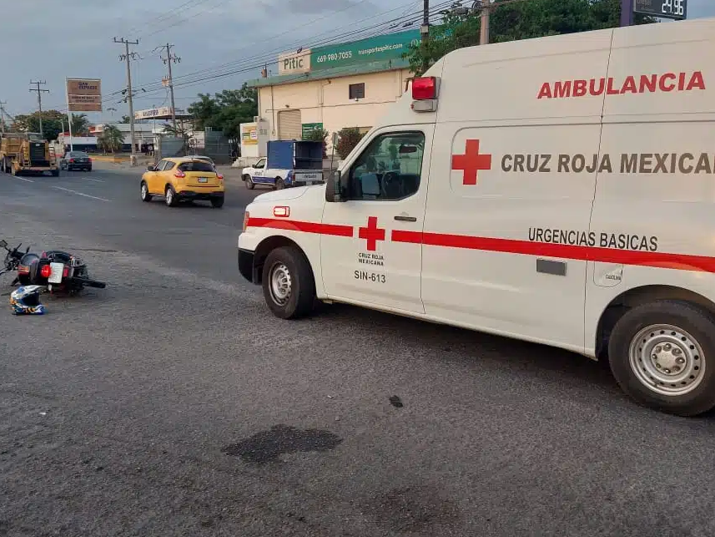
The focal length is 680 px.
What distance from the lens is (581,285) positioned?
16.6 ft

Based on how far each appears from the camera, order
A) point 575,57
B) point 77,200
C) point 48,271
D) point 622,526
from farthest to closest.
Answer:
1. point 77,200
2. point 48,271
3. point 575,57
4. point 622,526

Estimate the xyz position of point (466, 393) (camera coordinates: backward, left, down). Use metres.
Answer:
(-5.22, -0.82, 0.94)

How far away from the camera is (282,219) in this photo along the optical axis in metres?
7.18

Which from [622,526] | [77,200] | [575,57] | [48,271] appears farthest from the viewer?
[77,200]

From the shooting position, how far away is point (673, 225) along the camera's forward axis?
4.65 metres

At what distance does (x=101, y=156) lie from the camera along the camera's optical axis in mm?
77511

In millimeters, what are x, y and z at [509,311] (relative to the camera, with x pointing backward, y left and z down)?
(-5475, -1203, 342)

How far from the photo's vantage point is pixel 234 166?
50.0 metres

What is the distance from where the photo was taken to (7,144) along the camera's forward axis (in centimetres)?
4171

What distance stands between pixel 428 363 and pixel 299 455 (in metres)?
2.09

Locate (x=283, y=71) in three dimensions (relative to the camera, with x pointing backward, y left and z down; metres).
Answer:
(-53.28, 5.90, -15.63)

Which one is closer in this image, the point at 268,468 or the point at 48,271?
the point at 268,468

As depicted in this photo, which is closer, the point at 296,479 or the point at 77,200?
the point at 296,479

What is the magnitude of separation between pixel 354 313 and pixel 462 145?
2565 mm

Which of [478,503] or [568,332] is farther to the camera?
[568,332]

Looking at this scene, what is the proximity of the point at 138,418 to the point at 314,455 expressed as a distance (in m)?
1.32

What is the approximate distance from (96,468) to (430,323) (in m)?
4.11

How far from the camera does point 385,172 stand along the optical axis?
631 cm

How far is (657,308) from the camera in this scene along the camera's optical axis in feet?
15.6

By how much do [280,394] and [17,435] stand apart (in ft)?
5.90

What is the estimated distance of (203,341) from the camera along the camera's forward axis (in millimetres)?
6514

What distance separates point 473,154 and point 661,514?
10.1ft
